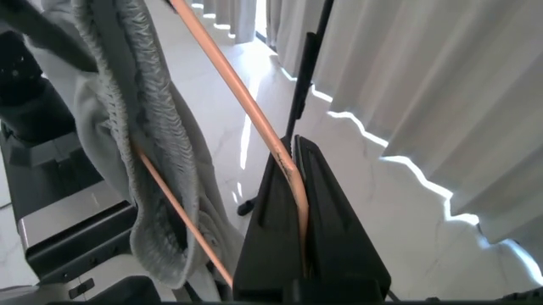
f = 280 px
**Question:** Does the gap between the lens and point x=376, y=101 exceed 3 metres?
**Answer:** Nope.

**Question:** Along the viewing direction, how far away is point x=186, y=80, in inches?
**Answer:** 67.4 inches.

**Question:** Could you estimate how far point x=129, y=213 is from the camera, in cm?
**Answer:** 38.9 centimetres.

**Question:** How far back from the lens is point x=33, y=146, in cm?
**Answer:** 42.7 centimetres.

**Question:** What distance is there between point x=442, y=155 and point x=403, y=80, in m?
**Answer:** 0.393 metres.

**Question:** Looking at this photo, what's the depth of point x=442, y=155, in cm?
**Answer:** 125.5 centimetres.

